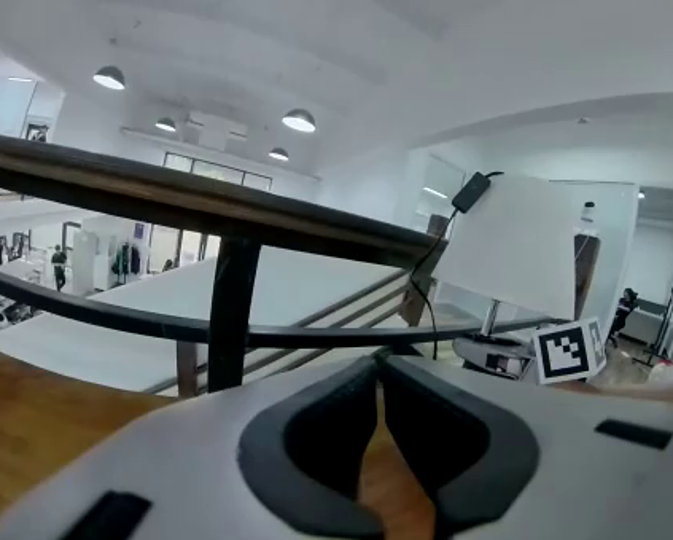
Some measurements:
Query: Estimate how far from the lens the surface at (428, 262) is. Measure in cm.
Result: 47.0 cm
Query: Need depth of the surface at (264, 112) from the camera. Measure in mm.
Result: 4737 mm
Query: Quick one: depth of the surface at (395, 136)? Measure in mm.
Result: 2805 mm
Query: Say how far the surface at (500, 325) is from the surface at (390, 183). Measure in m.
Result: 3.015 m
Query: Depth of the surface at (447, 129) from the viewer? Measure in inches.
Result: 76.2 in
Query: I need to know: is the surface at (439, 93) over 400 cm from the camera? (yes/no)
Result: No
